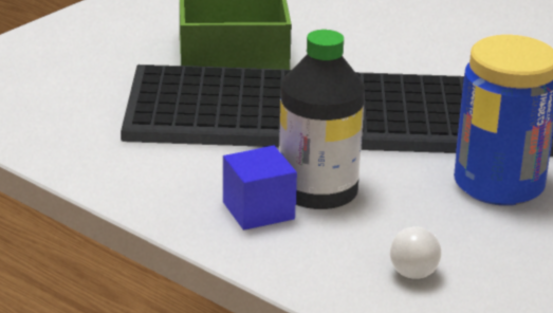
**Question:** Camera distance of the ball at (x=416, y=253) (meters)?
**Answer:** 1.05

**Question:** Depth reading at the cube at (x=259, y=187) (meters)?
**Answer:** 1.11

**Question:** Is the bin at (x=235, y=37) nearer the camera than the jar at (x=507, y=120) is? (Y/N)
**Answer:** N.

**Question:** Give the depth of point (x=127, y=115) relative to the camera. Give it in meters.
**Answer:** 1.26

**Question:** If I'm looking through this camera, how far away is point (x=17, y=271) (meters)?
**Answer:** 2.18

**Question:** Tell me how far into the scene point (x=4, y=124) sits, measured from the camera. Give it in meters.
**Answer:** 1.27

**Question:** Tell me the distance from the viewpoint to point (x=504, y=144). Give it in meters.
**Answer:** 1.13

